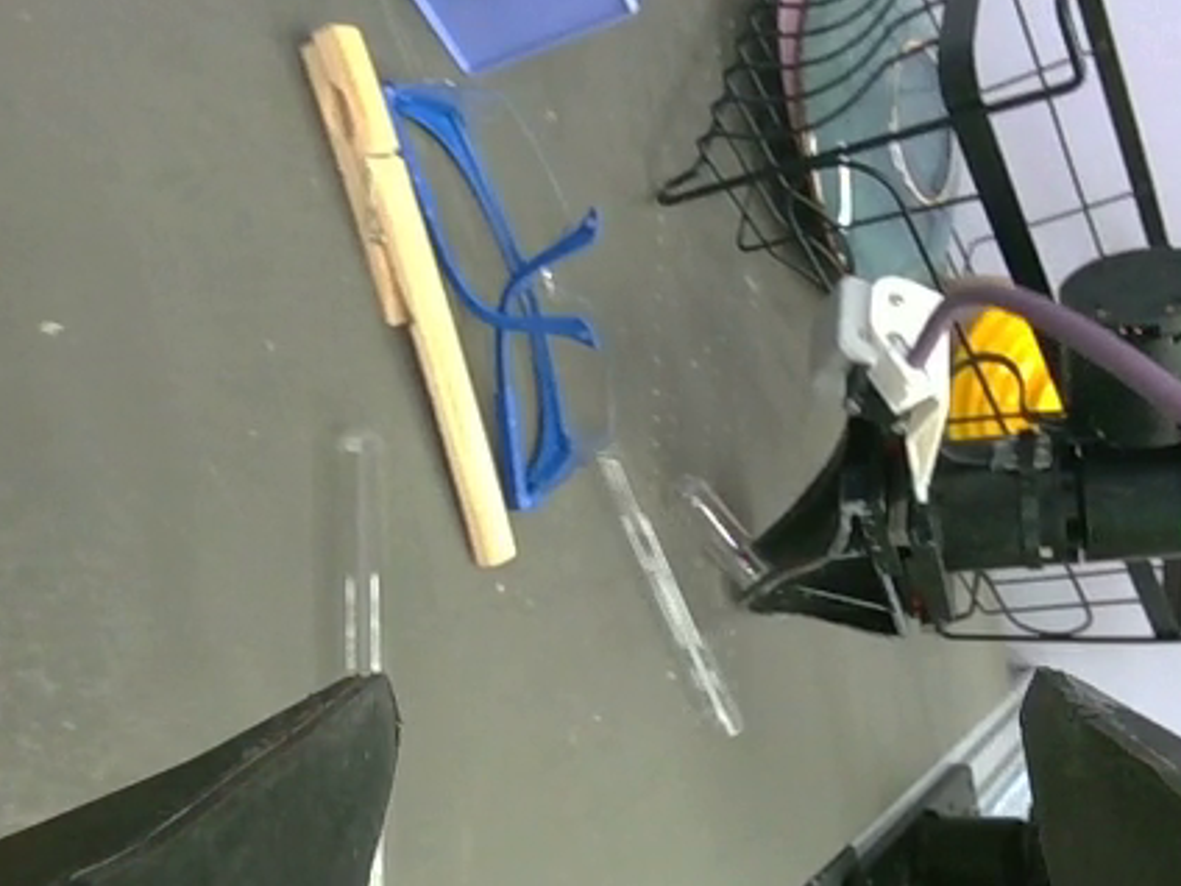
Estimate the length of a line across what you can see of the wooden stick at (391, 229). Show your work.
Real span: about 17.7 cm
Edges: (328, 26), (496, 563)
Apparent span = sqrt((496 - 328)^2 + (563 - 26)^2) = 563 px
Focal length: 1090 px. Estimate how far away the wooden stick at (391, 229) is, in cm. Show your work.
Distance from the camera = focal length * real span / apparent span = 1090 * 17.7 / 563 = 34.3 cm
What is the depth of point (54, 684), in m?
0.259
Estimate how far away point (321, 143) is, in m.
0.342
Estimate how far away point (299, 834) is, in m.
0.115
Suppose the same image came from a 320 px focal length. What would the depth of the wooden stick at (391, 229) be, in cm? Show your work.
Distance from the camera = focal length * real span / apparent span = 320 * 17.7 / 563 = 10.1 cm
